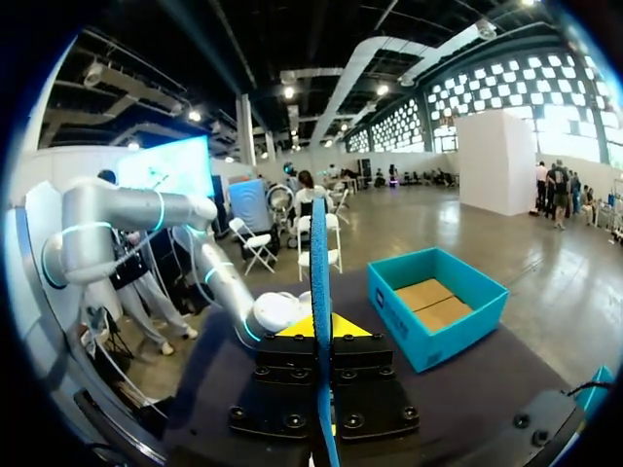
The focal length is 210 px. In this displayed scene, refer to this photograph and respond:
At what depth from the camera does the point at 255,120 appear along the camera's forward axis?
20.186 feet

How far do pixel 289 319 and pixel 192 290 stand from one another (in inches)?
96.69

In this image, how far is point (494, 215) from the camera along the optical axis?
3.706 meters

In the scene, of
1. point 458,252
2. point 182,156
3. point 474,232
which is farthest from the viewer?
point 474,232

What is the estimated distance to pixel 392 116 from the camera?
6694mm

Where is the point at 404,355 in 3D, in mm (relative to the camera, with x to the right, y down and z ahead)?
(207, 304, 445)

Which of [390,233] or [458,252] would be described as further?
[390,233]

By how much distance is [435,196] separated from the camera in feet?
18.812

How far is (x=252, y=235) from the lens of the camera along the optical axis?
3057 mm

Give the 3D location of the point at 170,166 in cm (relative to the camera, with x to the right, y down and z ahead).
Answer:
(-148.2, -69.6, 146.9)

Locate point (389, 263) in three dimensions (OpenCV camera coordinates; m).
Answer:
(0.225, 0.083, 0.685)

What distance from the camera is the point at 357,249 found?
10.333 ft

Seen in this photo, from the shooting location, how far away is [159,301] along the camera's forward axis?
129.1 cm

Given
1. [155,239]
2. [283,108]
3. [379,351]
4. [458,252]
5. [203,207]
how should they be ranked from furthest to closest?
1. [283,108]
2. [458,252]
3. [155,239]
4. [203,207]
5. [379,351]

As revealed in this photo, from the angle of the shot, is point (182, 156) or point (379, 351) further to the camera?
point (182, 156)

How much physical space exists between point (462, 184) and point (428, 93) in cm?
372.2

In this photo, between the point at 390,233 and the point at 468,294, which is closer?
the point at 468,294

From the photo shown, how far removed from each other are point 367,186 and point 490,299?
7.092 metres

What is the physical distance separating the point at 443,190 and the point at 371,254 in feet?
17.162

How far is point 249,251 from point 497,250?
4056 millimetres

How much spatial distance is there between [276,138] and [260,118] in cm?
104.8

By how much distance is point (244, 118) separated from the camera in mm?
5016

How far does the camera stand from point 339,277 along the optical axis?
0.899 meters
